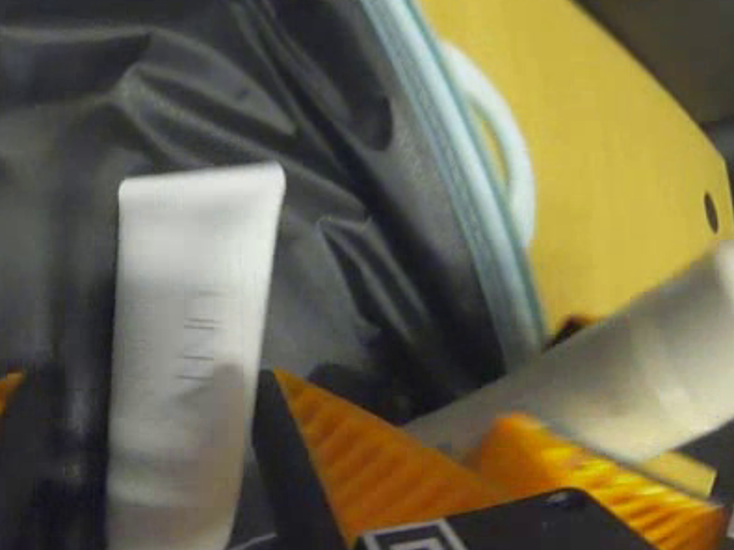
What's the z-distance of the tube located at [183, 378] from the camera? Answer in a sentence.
The tube located at [183, 378] sits about 13.7 centimeters away.

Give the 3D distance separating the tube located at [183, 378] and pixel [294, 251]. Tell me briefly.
roughly 8.8 centimeters

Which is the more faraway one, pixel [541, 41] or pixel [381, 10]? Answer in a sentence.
It's pixel [541, 41].

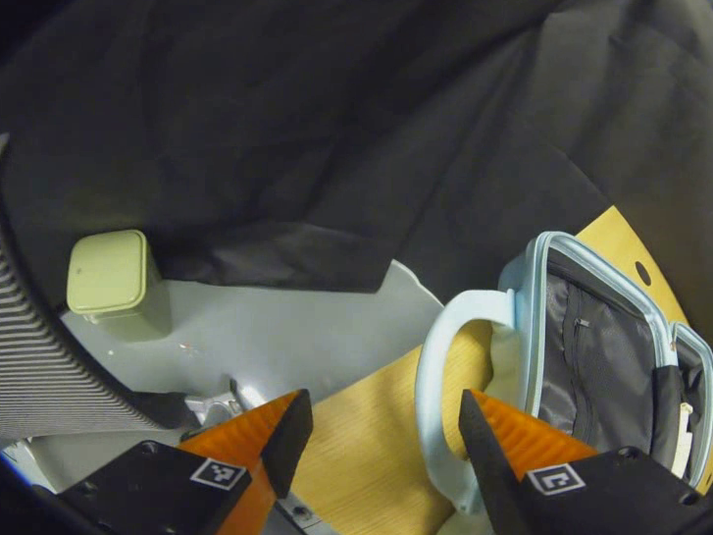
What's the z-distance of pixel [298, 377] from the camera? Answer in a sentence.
Pixel [298, 377] sits about 81.2 centimeters away.

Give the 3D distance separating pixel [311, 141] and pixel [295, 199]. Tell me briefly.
roughly 17.7 centimeters

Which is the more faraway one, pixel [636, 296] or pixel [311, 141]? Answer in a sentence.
It's pixel [311, 141].

